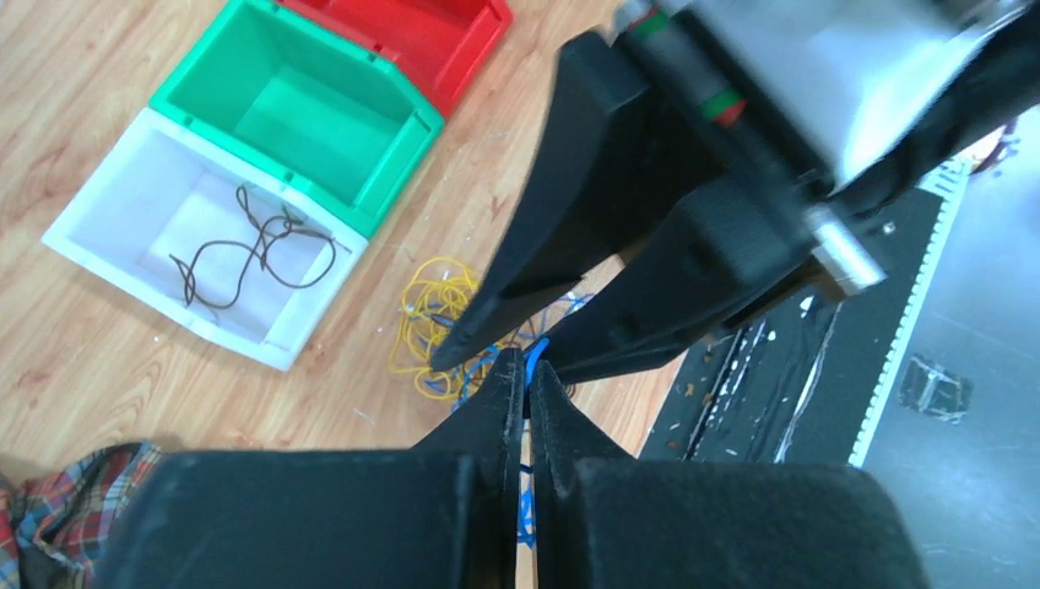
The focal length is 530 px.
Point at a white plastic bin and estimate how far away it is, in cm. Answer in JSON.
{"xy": [153, 205], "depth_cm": 42.9}
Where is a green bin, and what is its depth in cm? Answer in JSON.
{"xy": [293, 98], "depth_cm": 47.7}
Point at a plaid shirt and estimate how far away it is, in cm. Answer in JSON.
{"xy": [59, 512], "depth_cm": 36.6}
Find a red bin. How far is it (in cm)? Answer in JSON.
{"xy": [434, 36], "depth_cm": 49.5}
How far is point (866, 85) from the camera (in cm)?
9.5
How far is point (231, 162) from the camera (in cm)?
38.5
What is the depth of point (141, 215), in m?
0.421
